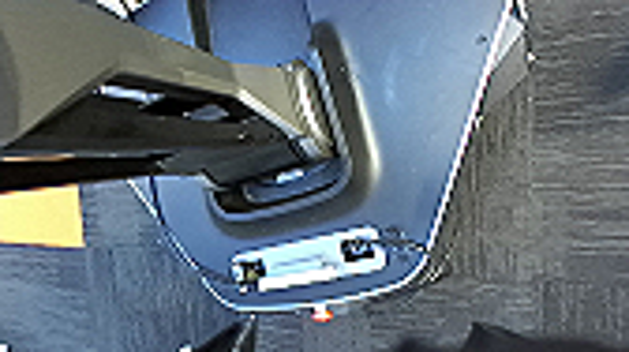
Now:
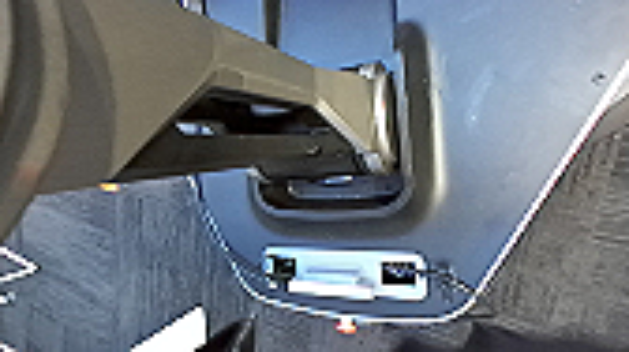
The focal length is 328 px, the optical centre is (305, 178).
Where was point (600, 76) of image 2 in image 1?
[483, 39]
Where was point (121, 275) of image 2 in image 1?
[101, 334]
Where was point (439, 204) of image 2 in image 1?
[378, 176]
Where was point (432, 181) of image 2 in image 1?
[367, 157]
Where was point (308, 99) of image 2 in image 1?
[228, 88]
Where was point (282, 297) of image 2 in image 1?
[256, 300]
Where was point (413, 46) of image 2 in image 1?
[327, 42]
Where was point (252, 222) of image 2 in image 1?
[215, 234]
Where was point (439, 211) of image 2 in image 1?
[380, 182]
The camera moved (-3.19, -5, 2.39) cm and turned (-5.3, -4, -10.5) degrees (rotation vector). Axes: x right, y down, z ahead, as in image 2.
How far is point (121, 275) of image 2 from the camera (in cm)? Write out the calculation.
Match in image 1: (101, 334)
Lens distortion: small
Without the rotation = (101, 334) rotated by (5.3, 4, 10.5) degrees = (117, 259)
Parallax in y = 259 - 275 = -16 px
Pixels from centre = 259 - 178 = 81 px
Depth = (focal length * move down - pixels from centre * move ahead) / parallax = (328 * (-5) - 81 * 2.39) / (-16) = (-1640 - 193.59) / (-16) = -1833.59 / (-16) = 114.6 cm
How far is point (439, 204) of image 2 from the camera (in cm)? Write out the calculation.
Match in image 1: (378, 176)
Lens distortion: small
Without the rotation = (378, 176) rotated by (5.3, 4, 10.5) degrees = (405, 161)
Parallax in y = 161 - 204 = -43 px
Pixels from centre = 161 - 178 = -17 px
Depth = (focal length * move down - pixels from centre * move ahead) / parallax = (328 * (-5) - (-17) * 2.39) / (-43) = (-1640 - (-40.63)) / (-43) = -1599.37 / (-43) = 37.2 cm
